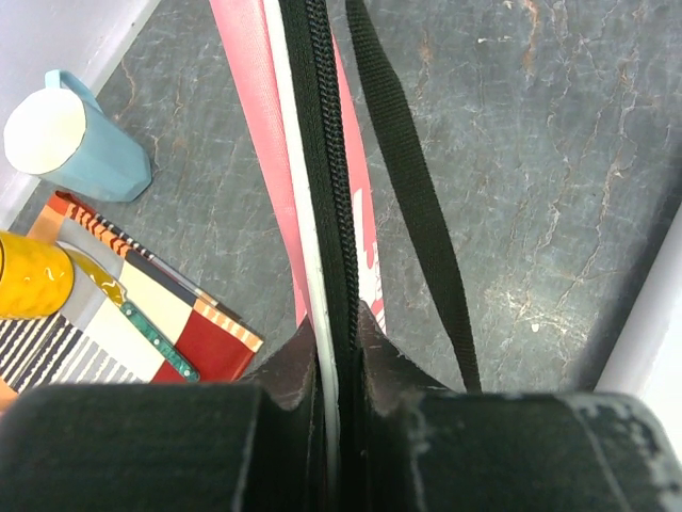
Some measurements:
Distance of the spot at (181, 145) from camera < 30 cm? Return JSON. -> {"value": false}
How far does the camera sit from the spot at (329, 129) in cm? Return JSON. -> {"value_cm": 10.6}
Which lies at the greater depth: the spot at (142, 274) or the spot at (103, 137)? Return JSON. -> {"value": "spot at (142, 274)"}
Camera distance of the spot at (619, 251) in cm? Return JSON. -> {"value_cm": 36.0}
